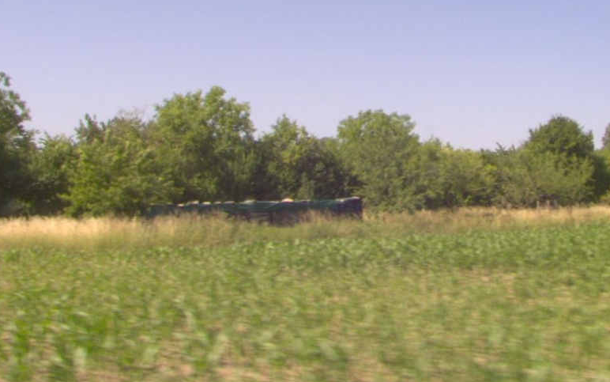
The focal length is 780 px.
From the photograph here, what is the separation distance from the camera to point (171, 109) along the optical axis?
176 ft

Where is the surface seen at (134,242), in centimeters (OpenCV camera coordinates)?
(-627, 184, 2935)

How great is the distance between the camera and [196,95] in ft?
186

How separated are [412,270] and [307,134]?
128 ft

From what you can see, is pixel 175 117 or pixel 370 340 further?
pixel 175 117

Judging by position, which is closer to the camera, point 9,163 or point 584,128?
point 9,163

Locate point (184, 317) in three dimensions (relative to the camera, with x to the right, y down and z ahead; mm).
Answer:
(-1552, 1584, 10223)

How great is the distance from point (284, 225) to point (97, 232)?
9964 millimetres

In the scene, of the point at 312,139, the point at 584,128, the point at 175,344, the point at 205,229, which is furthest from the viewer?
the point at 584,128

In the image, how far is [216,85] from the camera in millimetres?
58661

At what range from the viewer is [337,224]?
34257mm

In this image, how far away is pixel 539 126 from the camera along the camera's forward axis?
7486cm

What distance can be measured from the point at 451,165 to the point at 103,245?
1966 centimetres

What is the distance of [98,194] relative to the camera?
32.1 m

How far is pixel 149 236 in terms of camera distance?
29.8m

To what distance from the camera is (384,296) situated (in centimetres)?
1425

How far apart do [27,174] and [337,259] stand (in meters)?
31.6

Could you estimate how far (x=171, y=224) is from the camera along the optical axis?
30917 millimetres

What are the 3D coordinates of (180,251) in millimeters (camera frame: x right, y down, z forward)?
(-3943, 1855, 25208)

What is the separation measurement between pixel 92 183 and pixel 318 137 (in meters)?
26.4

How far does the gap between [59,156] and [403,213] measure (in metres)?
22.3

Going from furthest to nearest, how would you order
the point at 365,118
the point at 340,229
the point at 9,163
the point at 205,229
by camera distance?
the point at 365,118 → the point at 9,163 → the point at 340,229 → the point at 205,229

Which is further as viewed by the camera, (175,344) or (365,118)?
(365,118)
